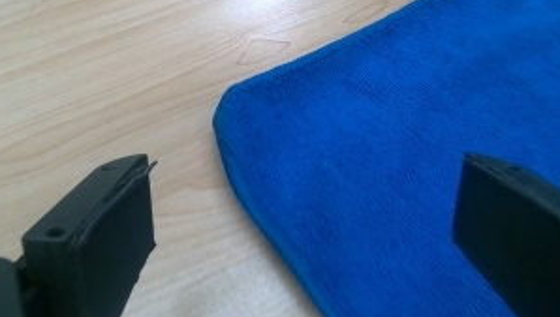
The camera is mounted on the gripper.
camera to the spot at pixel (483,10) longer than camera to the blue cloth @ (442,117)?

Yes

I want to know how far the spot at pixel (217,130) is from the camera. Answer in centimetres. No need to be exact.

It's about 18 cm away.

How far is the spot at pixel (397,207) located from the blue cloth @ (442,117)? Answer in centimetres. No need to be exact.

Approximately 6 cm.

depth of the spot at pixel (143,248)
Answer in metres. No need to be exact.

0.09 m, roughly.

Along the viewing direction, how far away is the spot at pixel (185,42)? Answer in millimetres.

213 mm from the camera.

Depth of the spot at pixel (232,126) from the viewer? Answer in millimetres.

The camera is 180 mm from the spot at pixel (232,126).

